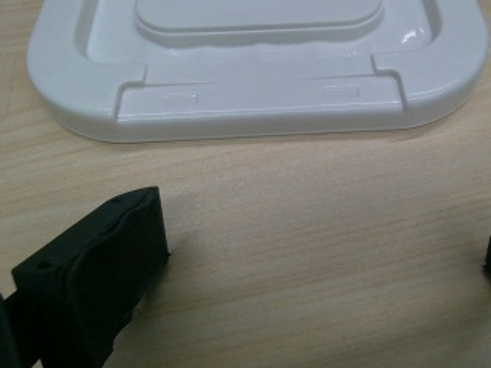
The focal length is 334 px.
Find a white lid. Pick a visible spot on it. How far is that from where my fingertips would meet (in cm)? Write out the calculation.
Where the fingertips would meet: at (324, 206), depth: about 11.4 cm
White lid: at (254, 65), depth: about 12.1 cm
Forward = object depth - fingertip depth = 12.1 - 11.4 = 0.7 cm
Right of the fingertips: about -2.5 cm
Down from the fingertips: about -5.1 cm
Distance = sqrt(forward^2 + right^2 + down^2) = sqrt(0.7^2 + (-2.5)^2 + (-5.1)^2) = 5.7 cm
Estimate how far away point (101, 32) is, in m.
0.131
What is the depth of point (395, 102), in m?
0.111
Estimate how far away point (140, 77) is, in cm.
11.3
